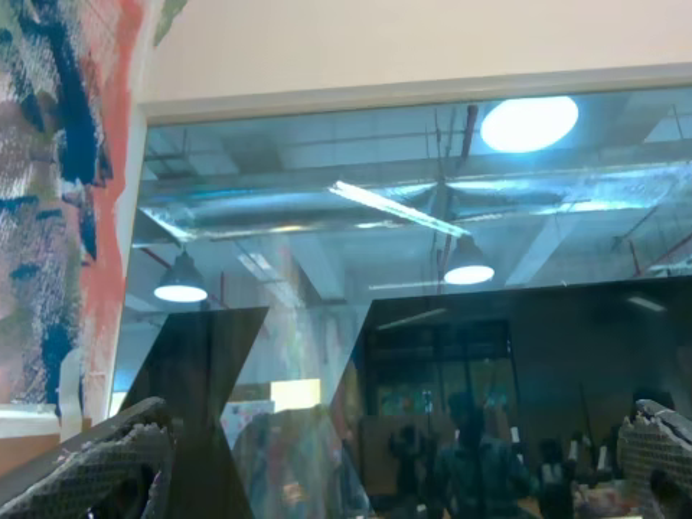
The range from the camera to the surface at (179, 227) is 325.5 cm.
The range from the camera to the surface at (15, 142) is 78.1 cm.
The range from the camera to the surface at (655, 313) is 85.9 cm.
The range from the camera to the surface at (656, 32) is 105.4 cm.
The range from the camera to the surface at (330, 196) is 288.5 cm.
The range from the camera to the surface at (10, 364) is 73.4 cm.
